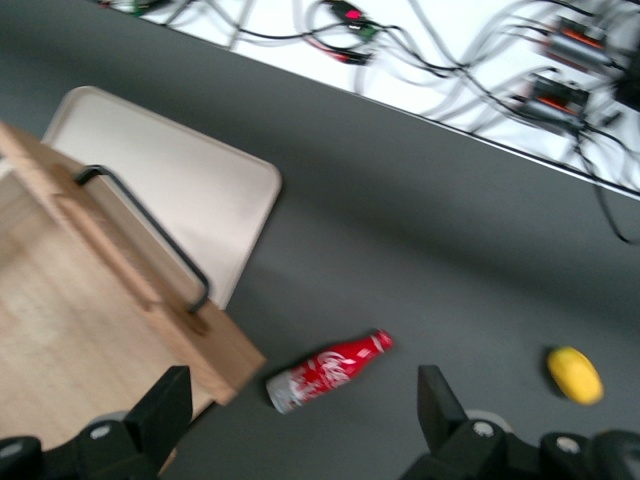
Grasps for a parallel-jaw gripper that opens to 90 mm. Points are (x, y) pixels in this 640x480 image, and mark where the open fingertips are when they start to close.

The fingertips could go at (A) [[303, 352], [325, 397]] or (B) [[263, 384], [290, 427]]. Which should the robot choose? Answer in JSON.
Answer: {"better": "A", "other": "slips"}

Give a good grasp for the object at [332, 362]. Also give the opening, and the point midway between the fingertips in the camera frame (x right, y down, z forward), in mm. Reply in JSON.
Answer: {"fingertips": [[320, 344], [342, 387]], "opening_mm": 71, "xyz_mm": [10, 187, 575]}

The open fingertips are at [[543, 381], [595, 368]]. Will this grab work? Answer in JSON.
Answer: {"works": true}

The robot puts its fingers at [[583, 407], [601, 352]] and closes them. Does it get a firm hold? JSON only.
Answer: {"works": false, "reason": "slips"}

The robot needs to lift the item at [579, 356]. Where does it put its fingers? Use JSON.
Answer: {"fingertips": [[549, 390], [592, 358]]}

